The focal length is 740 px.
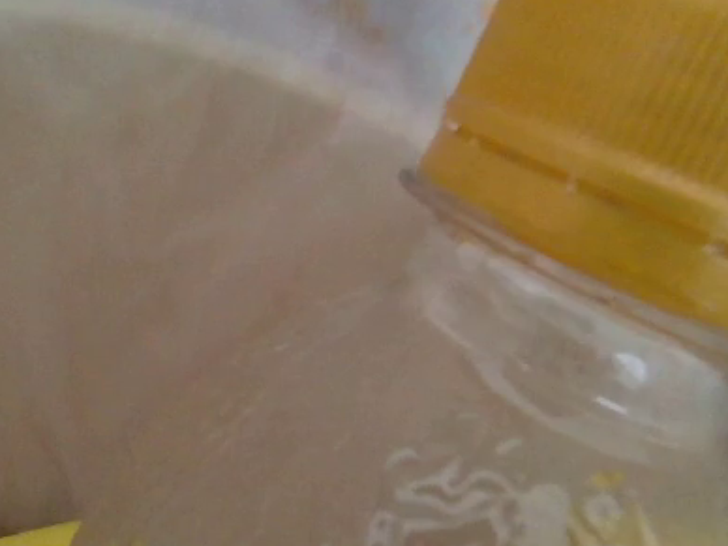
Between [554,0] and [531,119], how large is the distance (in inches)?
0.48

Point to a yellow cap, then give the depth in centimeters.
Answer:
[665,143], 6.4 centimeters

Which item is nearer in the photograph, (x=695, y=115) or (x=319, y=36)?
(x=695, y=115)

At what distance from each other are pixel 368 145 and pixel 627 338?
2.52 inches

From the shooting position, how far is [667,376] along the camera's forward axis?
2.69 inches

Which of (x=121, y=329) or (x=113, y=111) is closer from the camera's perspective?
(x=113, y=111)

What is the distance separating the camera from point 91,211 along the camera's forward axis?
138 millimetres

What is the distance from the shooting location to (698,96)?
63mm

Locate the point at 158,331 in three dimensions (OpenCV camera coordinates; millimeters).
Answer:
(-47, 13, 167)

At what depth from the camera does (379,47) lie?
0.361m

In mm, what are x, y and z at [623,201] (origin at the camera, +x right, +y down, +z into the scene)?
(23, -6, 65)

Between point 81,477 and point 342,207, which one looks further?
point 81,477

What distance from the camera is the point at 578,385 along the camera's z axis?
0.070 m

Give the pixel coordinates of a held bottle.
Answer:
(477, 537)

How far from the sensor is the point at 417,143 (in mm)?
119

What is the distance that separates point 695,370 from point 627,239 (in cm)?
1.4

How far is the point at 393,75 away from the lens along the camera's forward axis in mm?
372

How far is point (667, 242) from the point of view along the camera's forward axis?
0.211 feet
